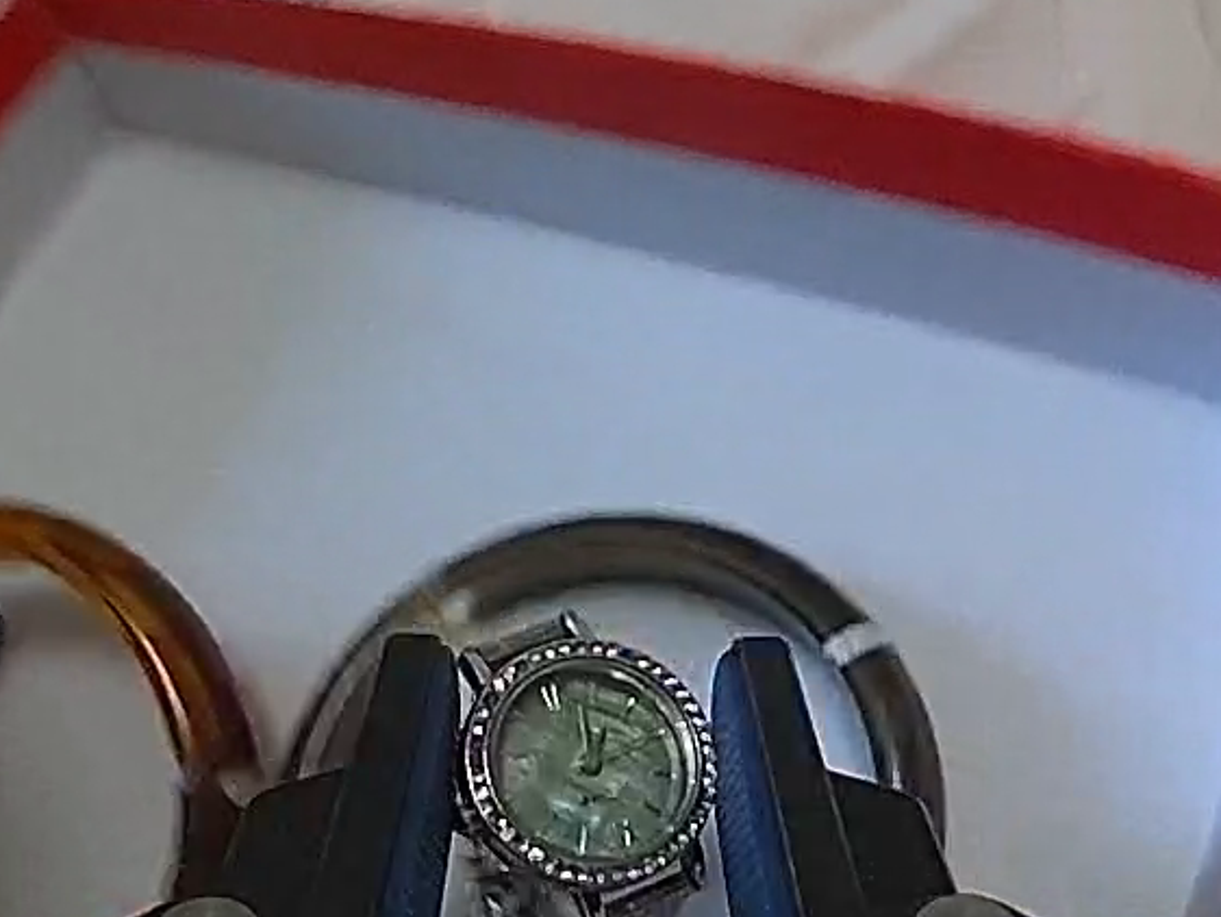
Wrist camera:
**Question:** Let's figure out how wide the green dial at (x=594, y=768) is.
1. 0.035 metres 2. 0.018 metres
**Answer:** 2.

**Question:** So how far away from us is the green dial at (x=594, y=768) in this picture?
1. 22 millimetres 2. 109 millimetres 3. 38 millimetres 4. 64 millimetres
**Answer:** 2.

